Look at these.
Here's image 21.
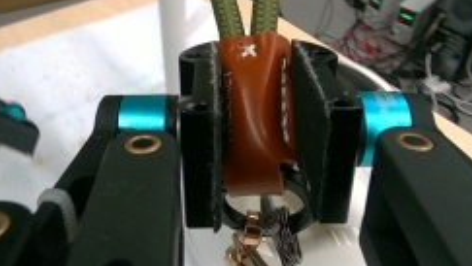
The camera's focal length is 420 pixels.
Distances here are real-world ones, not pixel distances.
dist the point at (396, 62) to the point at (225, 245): 146.3 centimetres
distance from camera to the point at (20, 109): 27.1 centimetres
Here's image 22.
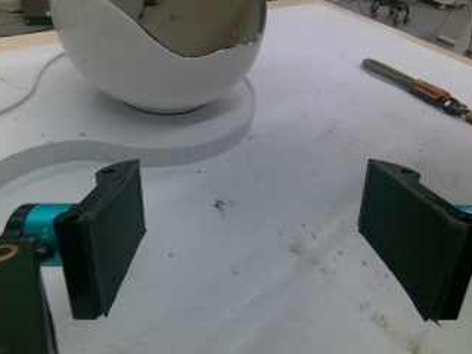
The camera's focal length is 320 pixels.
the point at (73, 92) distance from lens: 23.0 centimetres
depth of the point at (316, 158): 24.4 centimetres
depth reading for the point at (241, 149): 23.6 centimetres
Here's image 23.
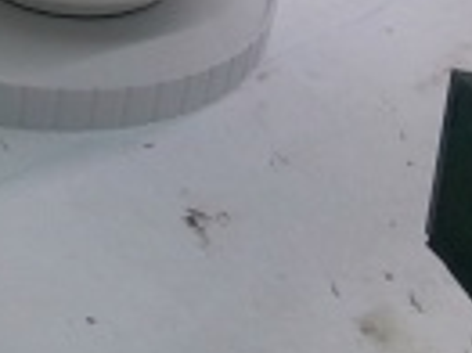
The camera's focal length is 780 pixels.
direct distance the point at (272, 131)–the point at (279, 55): 4.3 centimetres
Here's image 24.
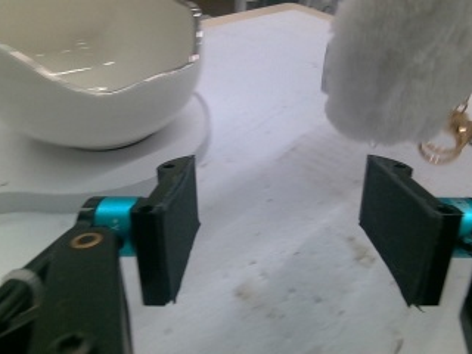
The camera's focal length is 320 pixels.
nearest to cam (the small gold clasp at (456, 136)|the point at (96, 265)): the point at (96, 265)
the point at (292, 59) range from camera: 39.6 centimetres
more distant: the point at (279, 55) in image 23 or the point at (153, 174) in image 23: the point at (279, 55) in image 23
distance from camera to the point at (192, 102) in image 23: 24.4 centimetres
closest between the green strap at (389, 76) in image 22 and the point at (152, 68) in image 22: the point at (152, 68) in image 22
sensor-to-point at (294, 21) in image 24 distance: 51.9 centimetres
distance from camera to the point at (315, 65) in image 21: 10.1 centimetres
